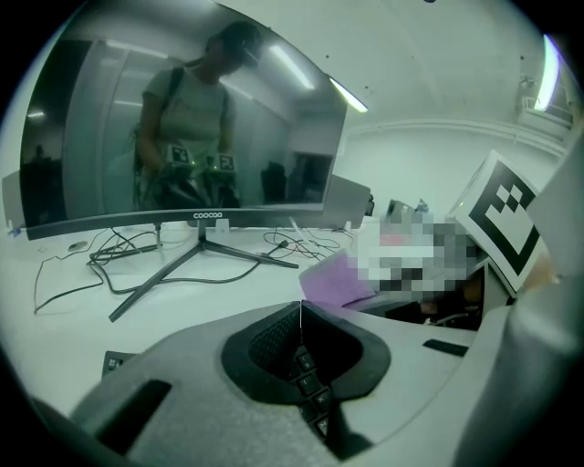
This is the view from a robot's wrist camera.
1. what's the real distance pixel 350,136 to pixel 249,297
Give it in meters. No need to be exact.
approximately 4.49m
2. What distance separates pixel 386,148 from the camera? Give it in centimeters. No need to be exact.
approximately 257cm
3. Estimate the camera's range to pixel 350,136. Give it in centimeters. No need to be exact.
approximately 328cm
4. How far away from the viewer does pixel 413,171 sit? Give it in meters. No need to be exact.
approximately 2.18m
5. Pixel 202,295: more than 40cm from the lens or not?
no
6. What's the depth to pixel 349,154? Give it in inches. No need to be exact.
approximately 134in
